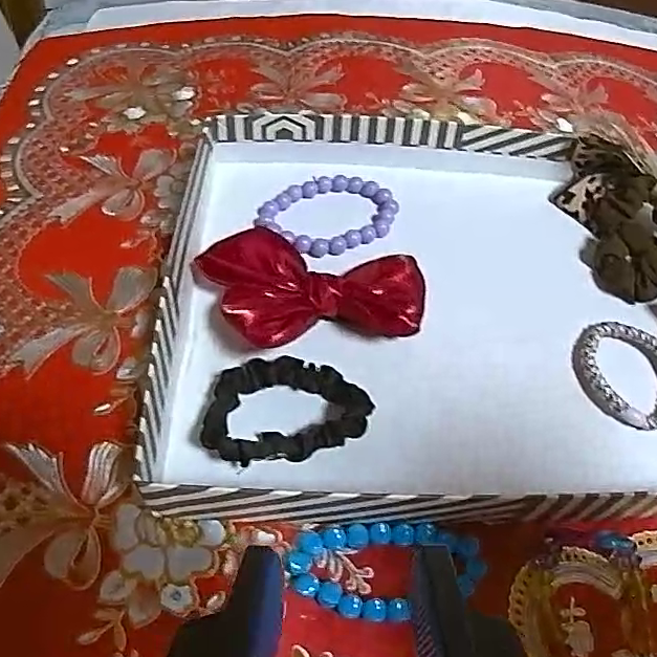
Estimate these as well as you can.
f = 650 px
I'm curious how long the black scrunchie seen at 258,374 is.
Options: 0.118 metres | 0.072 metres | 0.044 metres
0.072 metres
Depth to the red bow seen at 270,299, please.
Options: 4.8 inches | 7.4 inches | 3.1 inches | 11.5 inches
11.5 inches
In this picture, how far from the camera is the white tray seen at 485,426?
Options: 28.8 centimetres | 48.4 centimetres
28.8 centimetres
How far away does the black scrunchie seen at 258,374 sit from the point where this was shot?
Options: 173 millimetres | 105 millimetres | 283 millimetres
283 millimetres
